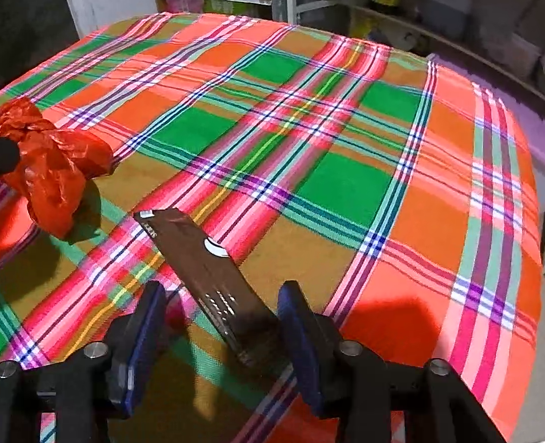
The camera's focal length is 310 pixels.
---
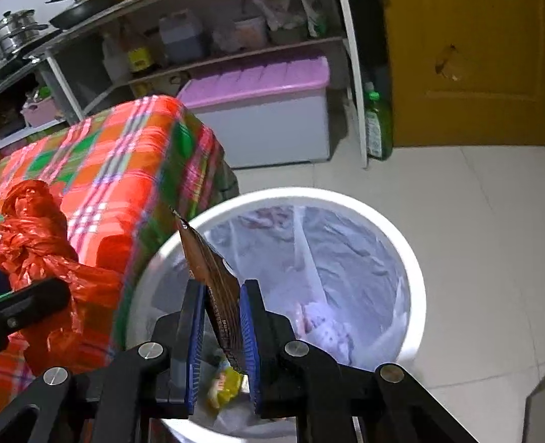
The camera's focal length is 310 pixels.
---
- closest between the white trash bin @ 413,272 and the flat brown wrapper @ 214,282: flat brown wrapper
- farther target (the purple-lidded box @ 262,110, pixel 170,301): purple-lidded box @ 262,110
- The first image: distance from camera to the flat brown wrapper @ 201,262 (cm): 13
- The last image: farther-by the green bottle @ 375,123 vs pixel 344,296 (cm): 58
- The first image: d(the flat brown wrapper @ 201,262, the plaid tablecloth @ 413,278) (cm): 10
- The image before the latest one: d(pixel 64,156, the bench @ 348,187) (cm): 16
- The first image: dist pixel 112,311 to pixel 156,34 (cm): 36
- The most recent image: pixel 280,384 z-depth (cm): 7
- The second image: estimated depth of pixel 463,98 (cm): 88
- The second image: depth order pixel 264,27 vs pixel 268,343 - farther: pixel 264,27
